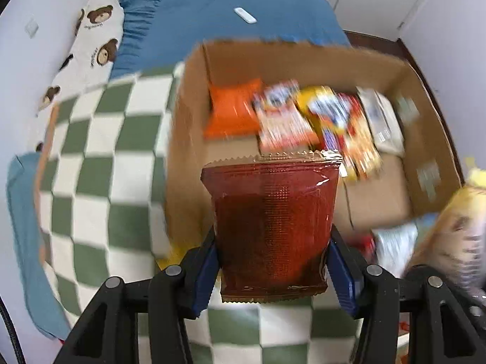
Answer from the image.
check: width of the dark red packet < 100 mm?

Yep.

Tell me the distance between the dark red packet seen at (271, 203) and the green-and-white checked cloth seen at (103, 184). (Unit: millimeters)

335

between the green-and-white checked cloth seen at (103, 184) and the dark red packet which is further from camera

green-and-white checked cloth

